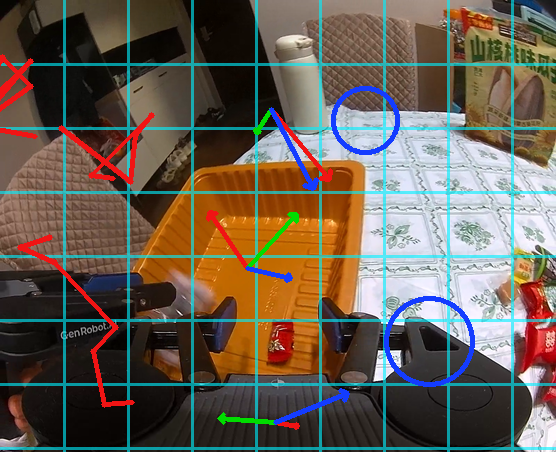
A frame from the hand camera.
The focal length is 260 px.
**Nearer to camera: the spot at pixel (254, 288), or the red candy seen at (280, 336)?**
red candy seen at (280, 336)

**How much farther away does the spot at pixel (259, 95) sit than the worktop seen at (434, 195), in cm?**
234.8

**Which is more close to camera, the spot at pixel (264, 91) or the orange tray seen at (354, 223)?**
orange tray seen at (354, 223)

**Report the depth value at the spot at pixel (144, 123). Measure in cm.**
179.3

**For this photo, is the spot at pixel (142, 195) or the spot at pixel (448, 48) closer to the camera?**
spot at pixel (448, 48)

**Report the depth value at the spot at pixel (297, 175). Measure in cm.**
27.8

